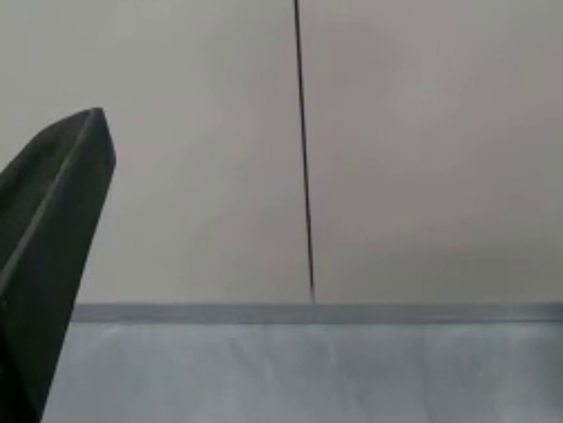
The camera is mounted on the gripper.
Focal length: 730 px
Q1. At what distance from the camera does the spot at column 532, row 137 appear in millimetres?
A1. Roughly 570 mm

Q2. At what distance from the camera does the spot at column 396, row 356 appear in millimetres?
A2. Roughly 811 mm

Q3. At what distance from the camera does the spot at column 222, row 254 appear in millimetres?
A3. Roughly 683 mm

Q4. At what distance from the camera does the spot at column 228, row 32 appear in millimetres?
A4. Roughly 508 mm

Q5. At what distance from the camera does the spot at column 434, row 59 appear in millimetres?
A5. Roughly 517 mm

